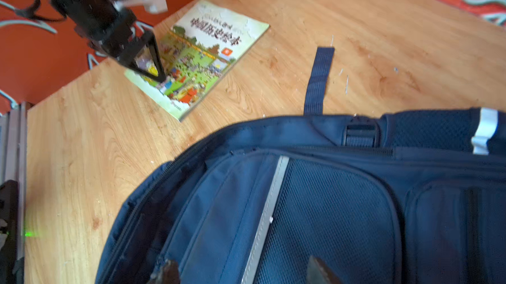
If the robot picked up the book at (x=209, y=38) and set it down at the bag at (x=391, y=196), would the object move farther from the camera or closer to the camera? Closer
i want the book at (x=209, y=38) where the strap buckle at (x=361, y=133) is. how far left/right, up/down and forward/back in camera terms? Right 191 millimeters, down 197 millimeters and back 177 millimeters
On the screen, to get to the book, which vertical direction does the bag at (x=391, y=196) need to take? Up
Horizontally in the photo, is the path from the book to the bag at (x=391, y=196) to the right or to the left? Right
